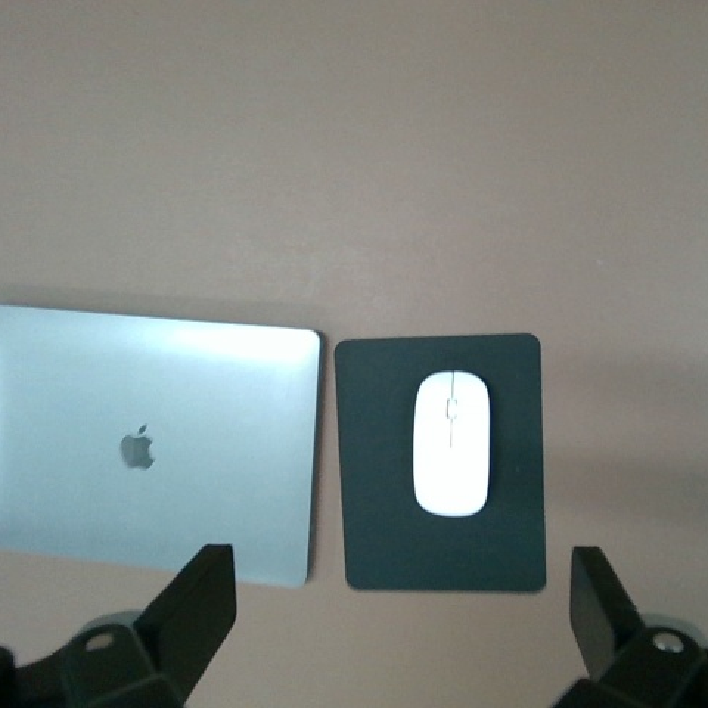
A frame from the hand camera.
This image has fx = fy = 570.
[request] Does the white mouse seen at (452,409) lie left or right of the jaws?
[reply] Right.
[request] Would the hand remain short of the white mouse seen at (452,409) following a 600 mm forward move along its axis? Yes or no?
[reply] No.
